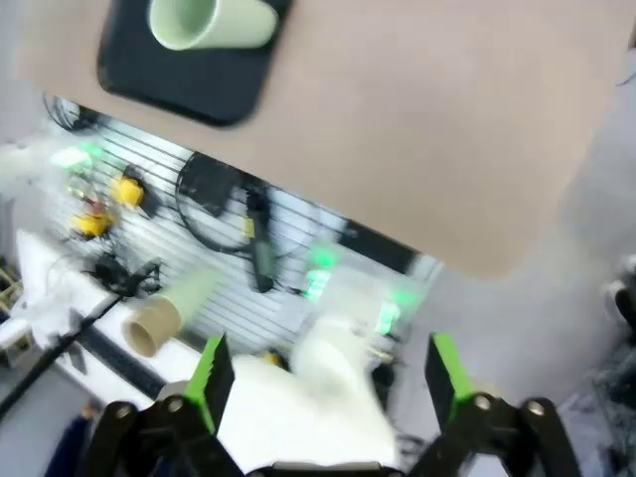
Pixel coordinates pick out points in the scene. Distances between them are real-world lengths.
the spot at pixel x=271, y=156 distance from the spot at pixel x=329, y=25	0.197 meters
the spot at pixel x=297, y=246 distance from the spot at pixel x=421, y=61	0.427 meters
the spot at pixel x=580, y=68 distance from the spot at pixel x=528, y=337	1.343 meters
